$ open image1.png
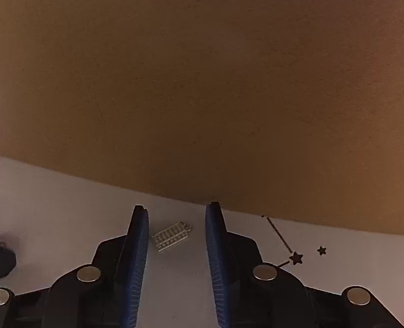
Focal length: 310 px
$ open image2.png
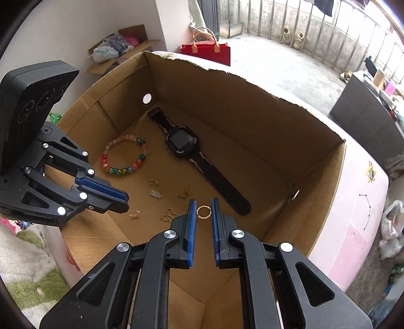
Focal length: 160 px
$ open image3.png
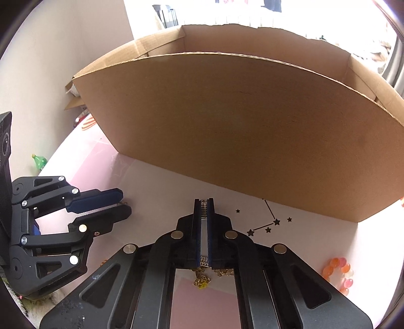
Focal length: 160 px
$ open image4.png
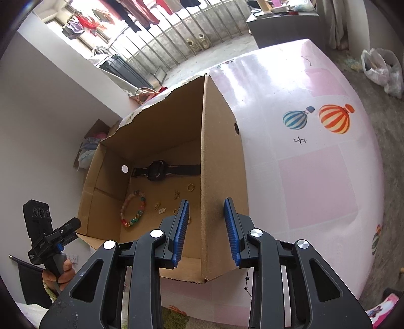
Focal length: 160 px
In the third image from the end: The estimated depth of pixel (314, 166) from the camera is 13.5 cm.
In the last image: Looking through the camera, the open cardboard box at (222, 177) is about 12.0 cm away.
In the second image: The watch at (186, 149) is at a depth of 20.1 cm.
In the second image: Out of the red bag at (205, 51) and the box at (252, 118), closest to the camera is the box.
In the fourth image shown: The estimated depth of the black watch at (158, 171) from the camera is 24.9 cm.
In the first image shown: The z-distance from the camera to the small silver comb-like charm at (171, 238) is 11.8 cm.
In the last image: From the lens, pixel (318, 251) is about 9.9 cm away.
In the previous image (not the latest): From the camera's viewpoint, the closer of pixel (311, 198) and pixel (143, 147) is pixel (311, 198).
